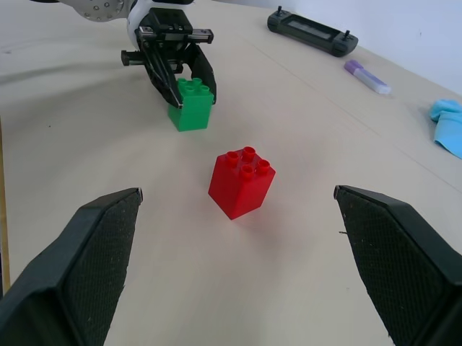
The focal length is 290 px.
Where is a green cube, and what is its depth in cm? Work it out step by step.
Location: (193, 117)
Edges: (184, 130), (197, 78)
Span in the image = sqrt((197 - 184)^2 + (130 - 78)^2) = 54 px
Physical span: about 5.1 cm
Depth = focal length * physical span / span in the image = 290 * 5.1 / 54 = 27.4 cm
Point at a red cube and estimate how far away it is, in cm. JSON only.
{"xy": [242, 176], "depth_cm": 19.1}
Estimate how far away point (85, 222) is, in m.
0.069
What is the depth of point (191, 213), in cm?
20.6
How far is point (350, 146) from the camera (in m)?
0.330
